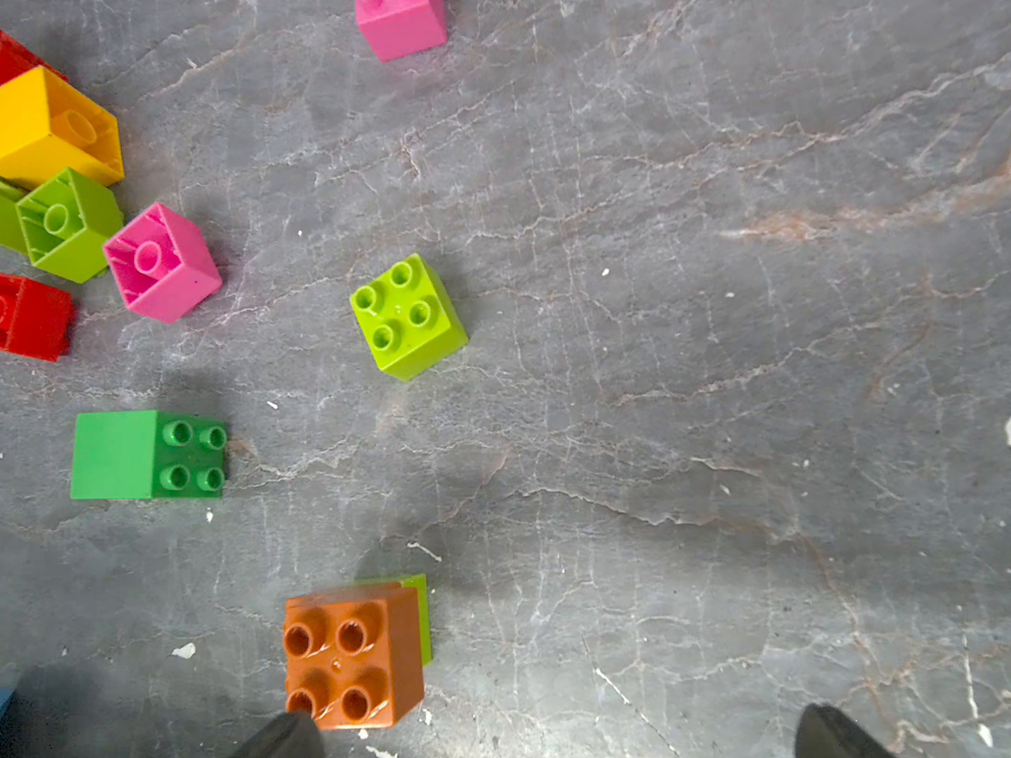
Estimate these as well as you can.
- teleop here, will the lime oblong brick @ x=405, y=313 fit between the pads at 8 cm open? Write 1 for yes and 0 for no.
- 1
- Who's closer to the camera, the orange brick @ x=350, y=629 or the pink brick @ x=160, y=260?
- the orange brick
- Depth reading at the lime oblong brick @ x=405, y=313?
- about 18.7 cm
